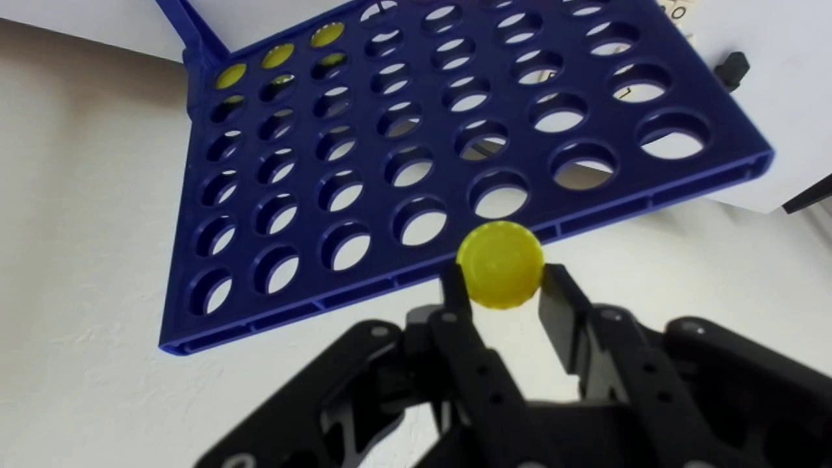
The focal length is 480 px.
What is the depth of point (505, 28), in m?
0.240
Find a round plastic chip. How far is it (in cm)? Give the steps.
Location: (501, 252)
Edge pixels: (487, 223), (518, 305)
Apparent size = √((518 - 487)² + (305 - 223)²) = 88 px
True size ≈ 3.1 cm
Distance from the camera = focal length × true size / apparent size = 480 × 3.1 / 88 = 16.9 cm
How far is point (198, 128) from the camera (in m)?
0.285
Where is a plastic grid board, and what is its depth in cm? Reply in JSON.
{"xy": [651, 182], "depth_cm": 17.0}
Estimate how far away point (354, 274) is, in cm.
19.7
